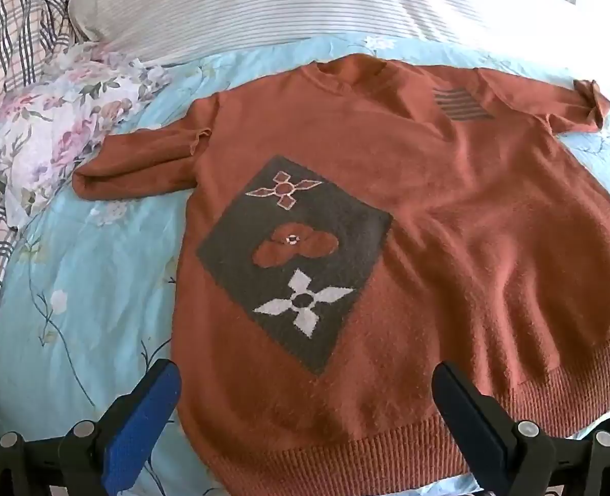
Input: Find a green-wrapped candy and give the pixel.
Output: I don't see a green-wrapped candy.
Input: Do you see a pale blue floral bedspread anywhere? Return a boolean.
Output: true
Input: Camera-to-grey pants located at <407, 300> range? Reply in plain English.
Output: This photo doesn't show any grey pants.
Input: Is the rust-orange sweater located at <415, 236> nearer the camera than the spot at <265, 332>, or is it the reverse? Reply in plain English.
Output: The spot at <265, 332> is nearer the lens.
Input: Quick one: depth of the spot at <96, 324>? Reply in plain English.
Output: The spot at <96, 324> sits about 9.5 in away.
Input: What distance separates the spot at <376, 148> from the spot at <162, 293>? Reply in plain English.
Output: Somewhere around 10.9 in.
